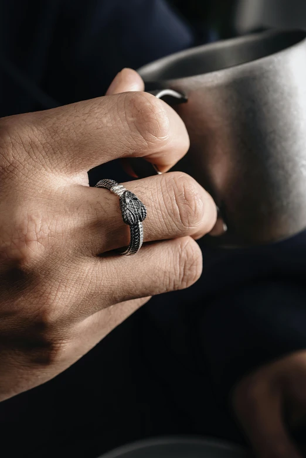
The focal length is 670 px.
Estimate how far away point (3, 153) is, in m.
0.208
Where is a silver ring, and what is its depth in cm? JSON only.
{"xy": [128, 214], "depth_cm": 20.0}
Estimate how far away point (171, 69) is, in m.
0.276
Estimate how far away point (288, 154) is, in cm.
22.6
